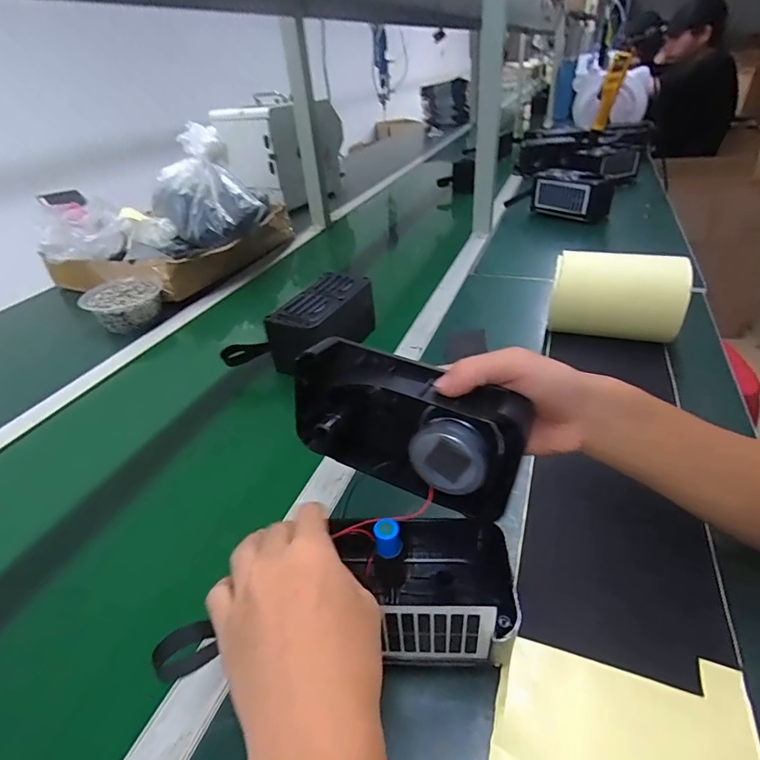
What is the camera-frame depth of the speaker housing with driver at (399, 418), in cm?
33.6
